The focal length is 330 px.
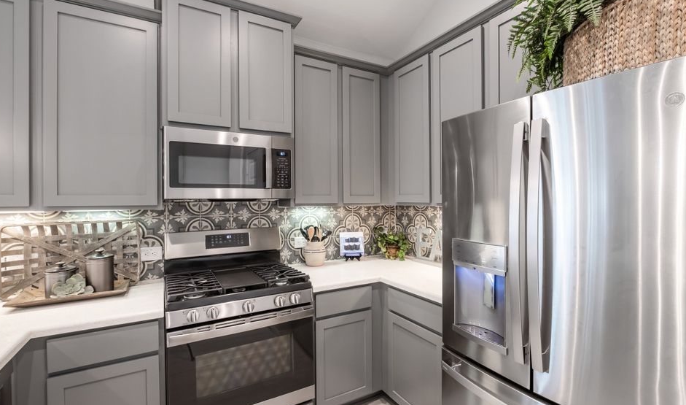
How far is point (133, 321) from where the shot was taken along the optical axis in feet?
5.04

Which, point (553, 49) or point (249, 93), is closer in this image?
point (553, 49)

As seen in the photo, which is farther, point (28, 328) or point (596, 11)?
point (28, 328)

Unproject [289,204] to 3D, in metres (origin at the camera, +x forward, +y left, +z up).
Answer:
(2.34, 0.37, -0.01)

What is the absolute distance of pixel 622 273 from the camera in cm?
91

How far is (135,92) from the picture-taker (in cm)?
185

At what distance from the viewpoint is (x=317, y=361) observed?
204 cm

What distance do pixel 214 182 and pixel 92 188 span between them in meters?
0.60

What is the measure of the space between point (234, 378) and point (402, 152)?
6.05 feet

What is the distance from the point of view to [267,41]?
6.91ft

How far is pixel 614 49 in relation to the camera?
0.99m

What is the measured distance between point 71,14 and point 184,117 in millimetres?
708

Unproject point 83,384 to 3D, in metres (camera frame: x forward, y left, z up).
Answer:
(1.46, 1.12, -0.79)

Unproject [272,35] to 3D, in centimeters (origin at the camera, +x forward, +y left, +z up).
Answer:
(212, 45, 107)

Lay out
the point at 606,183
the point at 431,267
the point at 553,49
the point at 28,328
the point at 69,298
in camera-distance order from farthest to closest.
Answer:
the point at 431,267 → the point at 69,298 → the point at 28,328 → the point at 553,49 → the point at 606,183

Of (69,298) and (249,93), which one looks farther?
(249,93)

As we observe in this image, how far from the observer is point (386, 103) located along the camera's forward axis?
2742 millimetres

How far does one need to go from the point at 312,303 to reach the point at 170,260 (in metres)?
0.96

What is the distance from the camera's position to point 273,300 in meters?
1.82

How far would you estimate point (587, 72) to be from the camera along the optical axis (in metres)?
1.07

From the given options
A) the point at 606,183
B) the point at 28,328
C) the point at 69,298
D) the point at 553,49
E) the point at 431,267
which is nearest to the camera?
the point at 606,183

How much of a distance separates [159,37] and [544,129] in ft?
6.68

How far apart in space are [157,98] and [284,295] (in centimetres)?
133
